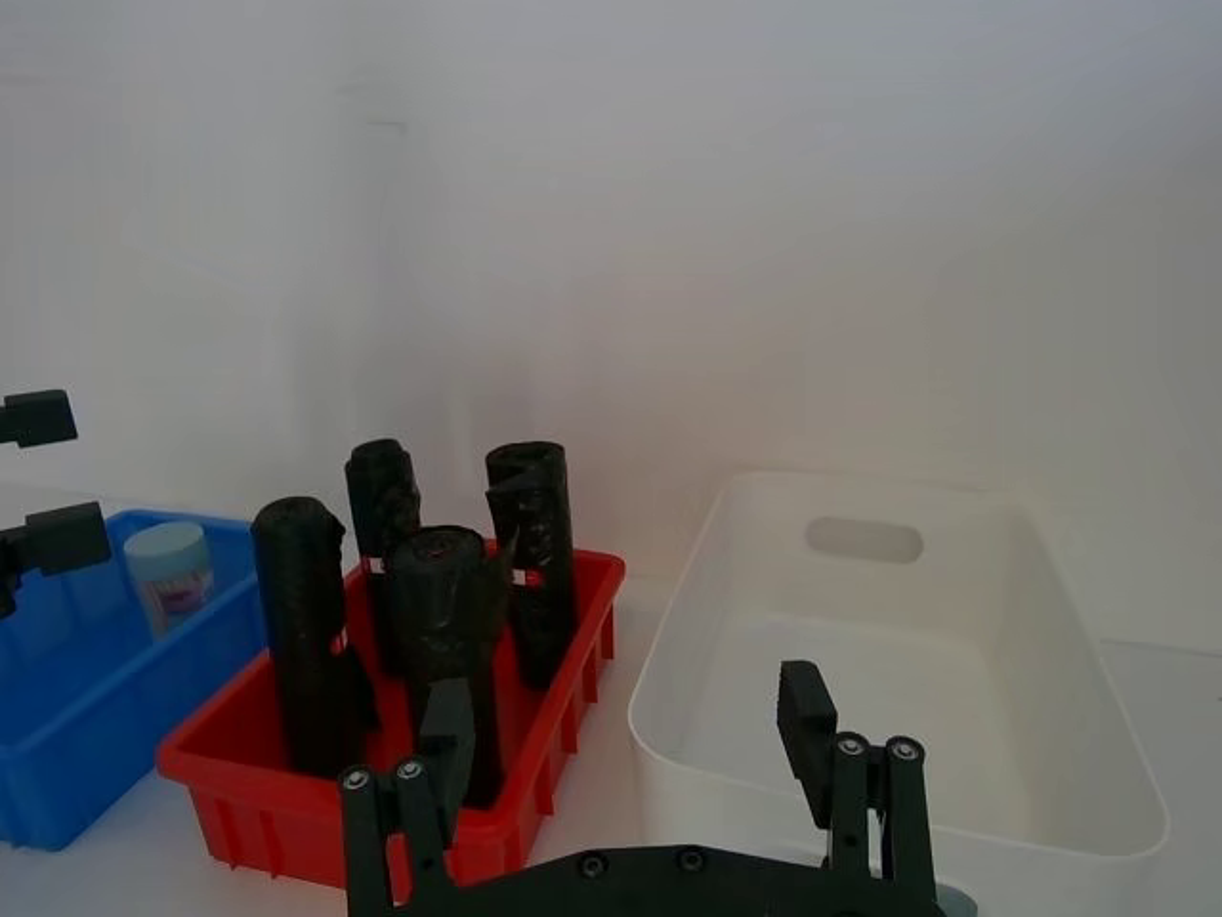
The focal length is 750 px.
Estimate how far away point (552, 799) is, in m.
0.413
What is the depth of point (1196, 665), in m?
0.514
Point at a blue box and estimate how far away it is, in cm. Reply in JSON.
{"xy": [96, 692], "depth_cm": 38.7}
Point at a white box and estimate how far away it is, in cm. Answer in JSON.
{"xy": [927, 600], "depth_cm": 51.3}
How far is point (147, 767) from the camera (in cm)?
42.4
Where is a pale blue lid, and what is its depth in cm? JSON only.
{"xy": [172, 549], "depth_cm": 50.8}
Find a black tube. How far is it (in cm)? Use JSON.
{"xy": [527, 476], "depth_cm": 42.9}
